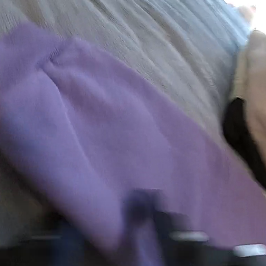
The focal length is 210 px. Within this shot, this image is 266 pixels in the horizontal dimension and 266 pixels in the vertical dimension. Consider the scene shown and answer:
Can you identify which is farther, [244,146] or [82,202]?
[244,146]

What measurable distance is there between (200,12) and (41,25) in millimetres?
423

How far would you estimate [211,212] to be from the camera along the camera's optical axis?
7.53 inches

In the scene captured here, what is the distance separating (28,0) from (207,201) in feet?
0.89

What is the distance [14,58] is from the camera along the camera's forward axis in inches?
5.09

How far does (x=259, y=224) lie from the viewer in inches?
8.94

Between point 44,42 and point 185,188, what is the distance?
0.564 ft

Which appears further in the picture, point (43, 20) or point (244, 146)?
point (244, 146)

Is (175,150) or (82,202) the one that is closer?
(82,202)

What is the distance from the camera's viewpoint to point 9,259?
2.22 inches

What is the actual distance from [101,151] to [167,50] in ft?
0.62

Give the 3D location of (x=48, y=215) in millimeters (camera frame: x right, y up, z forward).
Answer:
(-47, -47, 107)

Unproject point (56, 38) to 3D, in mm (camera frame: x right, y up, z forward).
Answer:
(-64, 82, 162)

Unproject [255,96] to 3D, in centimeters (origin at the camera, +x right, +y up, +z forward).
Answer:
(16.9, 5.1, 25.5)

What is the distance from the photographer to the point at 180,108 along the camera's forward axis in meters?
0.22

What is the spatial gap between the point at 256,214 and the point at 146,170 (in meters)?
0.18

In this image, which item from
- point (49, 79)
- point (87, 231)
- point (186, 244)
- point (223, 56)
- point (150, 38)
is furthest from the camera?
point (223, 56)

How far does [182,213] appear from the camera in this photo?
0.553 ft

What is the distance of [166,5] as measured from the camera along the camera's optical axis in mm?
343

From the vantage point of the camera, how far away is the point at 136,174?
0.15 m

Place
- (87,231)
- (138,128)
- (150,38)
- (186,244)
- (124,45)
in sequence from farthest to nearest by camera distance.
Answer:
(150,38) → (124,45) → (138,128) → (87,231) → (186,244)

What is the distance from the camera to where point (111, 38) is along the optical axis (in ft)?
0.69

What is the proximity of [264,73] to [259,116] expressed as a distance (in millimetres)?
78
